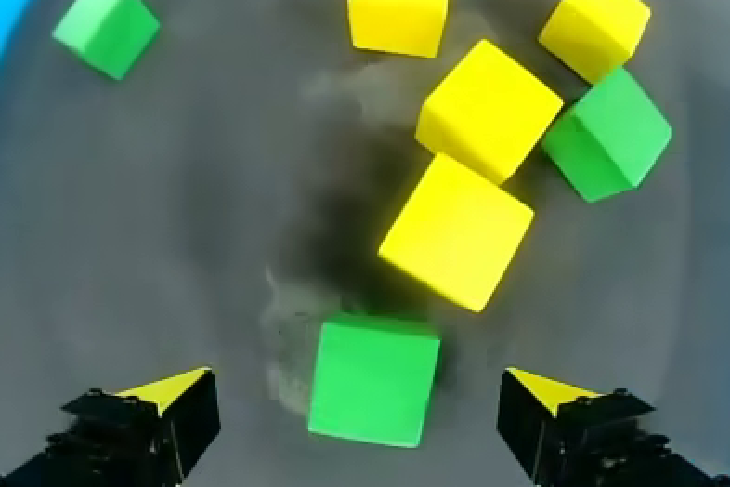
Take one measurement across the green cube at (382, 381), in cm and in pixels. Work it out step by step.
Real size ~ 2.9 cm
Edges: (315, 372), (431, 388)
Apparent size = sqrt((431 - 315)**2 + (388 - 372)**2) = 117 px
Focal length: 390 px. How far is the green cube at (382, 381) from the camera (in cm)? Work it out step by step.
Distance from the camera = focal length * real size / apparent size = 390 * 2.9 / 117 = 9.7 cm
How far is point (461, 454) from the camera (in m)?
0.12
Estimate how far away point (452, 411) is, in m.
0.12
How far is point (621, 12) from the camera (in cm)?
9.8
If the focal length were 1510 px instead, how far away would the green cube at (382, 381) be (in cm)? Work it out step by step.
Distance from the camera = focal length * real size / apparent size = 1510 * 2.9 / 117 = 37.4 cm
